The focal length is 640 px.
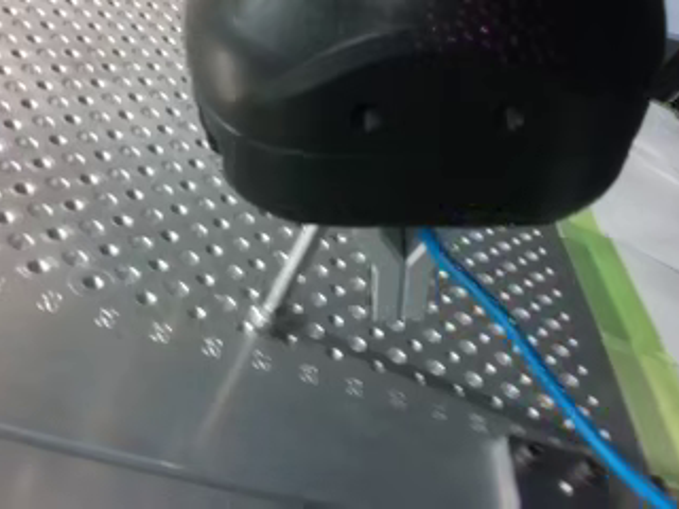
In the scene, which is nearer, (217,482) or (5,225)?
(217,482)

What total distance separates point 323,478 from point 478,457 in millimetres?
73

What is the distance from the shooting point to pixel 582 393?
0.322 m

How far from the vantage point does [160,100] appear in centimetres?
35.9

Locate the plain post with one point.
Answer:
(283, 278)

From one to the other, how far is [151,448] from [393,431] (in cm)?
9.4

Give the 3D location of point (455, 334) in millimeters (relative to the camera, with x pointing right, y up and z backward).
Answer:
(57, -39, -315)

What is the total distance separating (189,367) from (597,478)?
0.586ft

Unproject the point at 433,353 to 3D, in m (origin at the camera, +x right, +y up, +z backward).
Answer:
(0.044, -0.046, -0.298)

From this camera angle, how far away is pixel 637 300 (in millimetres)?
420

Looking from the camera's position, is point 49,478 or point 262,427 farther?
point 262,427

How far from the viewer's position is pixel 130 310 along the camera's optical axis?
245 mm

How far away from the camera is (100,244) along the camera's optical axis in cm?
26.4

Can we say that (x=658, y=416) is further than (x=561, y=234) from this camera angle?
No

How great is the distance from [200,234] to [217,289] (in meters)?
0.036

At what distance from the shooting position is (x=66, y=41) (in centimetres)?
36.5

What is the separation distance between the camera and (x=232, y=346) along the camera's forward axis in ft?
0.828

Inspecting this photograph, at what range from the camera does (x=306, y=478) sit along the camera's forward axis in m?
0.223
